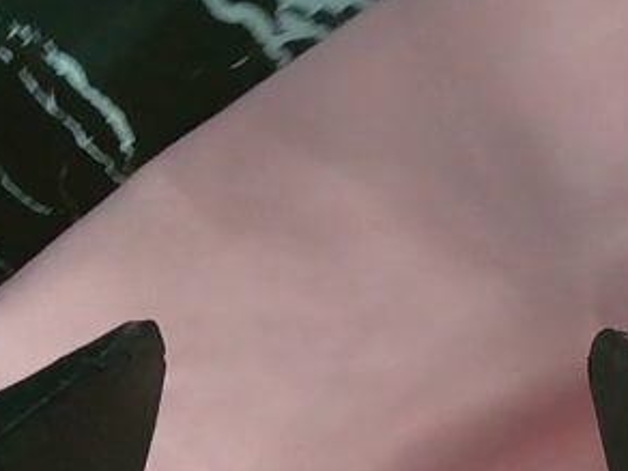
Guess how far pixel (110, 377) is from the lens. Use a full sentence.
The z-distance from the camera to pixel (110, 377) is 12.5 cm.
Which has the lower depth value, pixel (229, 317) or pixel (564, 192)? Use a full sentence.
For pixel (229, 317) versus pixel (564, 192), closer to the camera is pixel (564, 192).
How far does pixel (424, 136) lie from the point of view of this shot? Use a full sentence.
Pixel (424, 136) appears at a camera distance of 15.4 cm.
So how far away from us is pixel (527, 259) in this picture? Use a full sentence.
The depth of pixel (527, 259) is 15.8 cm.
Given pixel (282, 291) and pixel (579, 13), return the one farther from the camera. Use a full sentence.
Checking pixel (282, 291) against pixel (579, 13), the farther from the camera turns out to be pixel (282, 291).
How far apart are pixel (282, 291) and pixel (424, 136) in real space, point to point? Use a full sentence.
Pixel (282, 291) and pixel (424, 136) are 5.3 cm apart.
